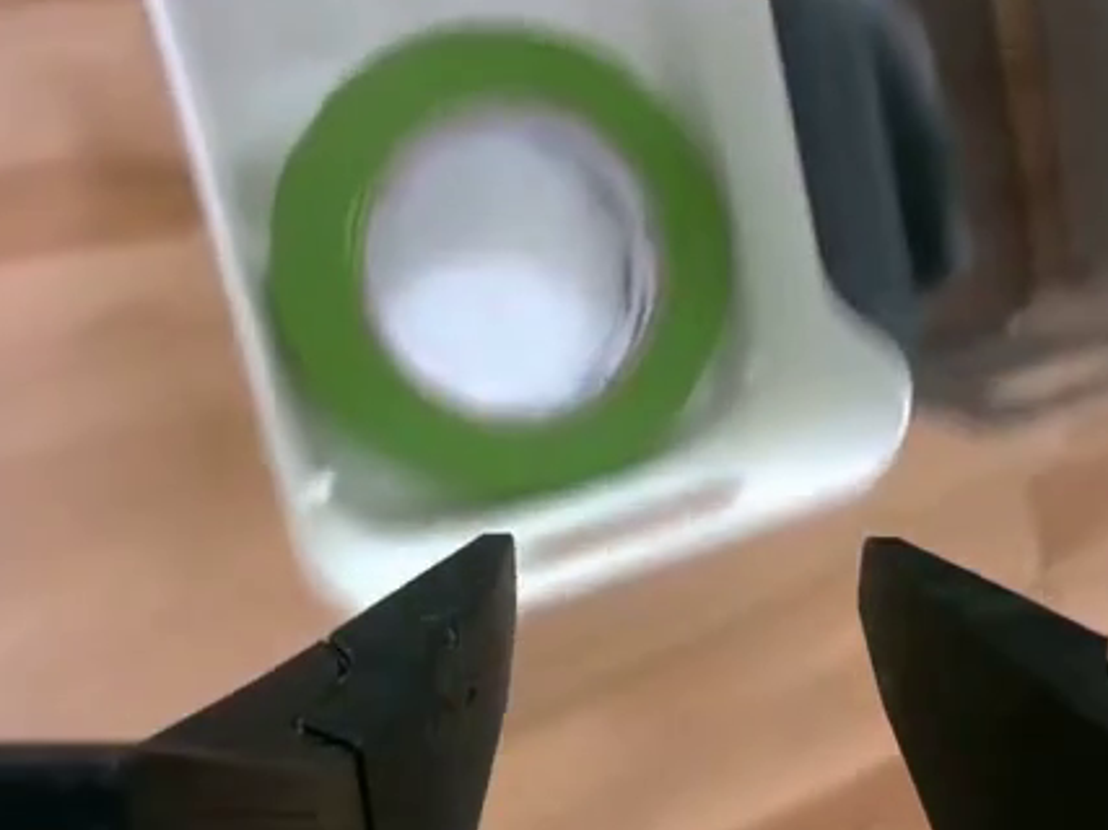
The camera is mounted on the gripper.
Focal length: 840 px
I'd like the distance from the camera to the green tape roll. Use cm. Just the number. 21
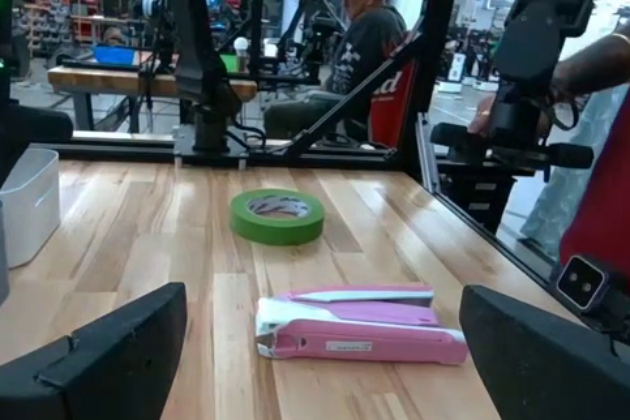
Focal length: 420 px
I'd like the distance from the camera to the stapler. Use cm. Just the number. 33
